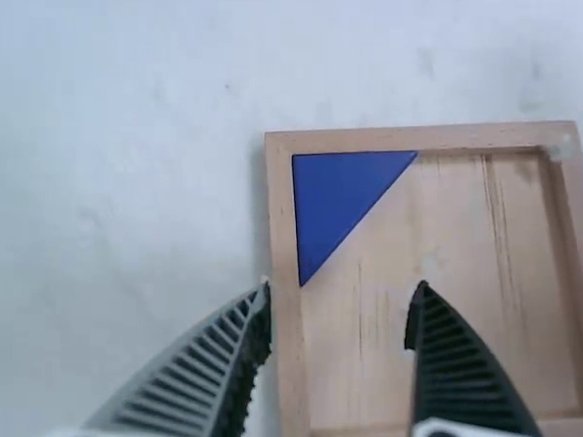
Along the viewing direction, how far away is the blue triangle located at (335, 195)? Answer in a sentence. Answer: Measured from the camera, the blue triangle located at (335, 195) is 15 cm away.
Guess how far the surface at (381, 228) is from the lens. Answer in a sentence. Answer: The z-distance from the camera to the surface at (381, 228) is 15 cm.
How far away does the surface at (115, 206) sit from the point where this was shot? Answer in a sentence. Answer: Judging by eye, the surface at (115, 206) is 15 cm from the camera.
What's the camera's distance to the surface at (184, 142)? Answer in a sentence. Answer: The camera is separated from the surface at (184, 142) by 16 cm.
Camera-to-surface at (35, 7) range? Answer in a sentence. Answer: In camera coordinates, the surface at (35, 7) has a depth of 16 cm.
